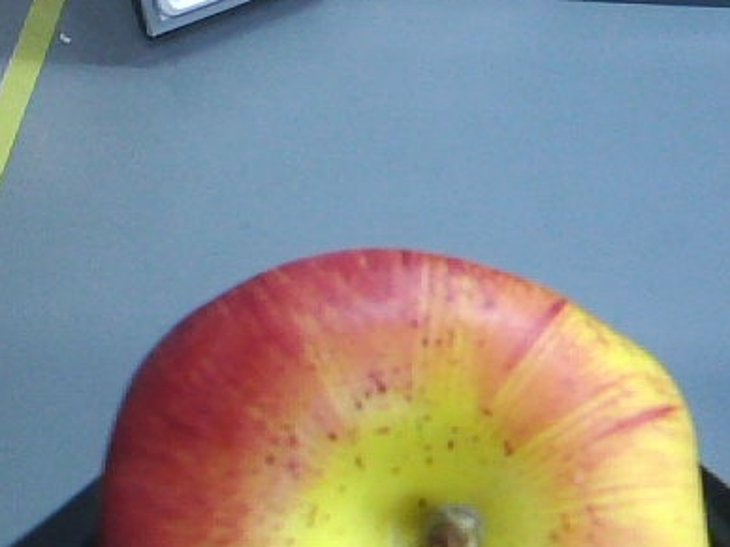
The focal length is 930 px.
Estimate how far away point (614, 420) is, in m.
0.100
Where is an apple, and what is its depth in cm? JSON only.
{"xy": [403, 523], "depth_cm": 9.7}
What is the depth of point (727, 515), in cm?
10.3
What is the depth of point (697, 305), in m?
1.306
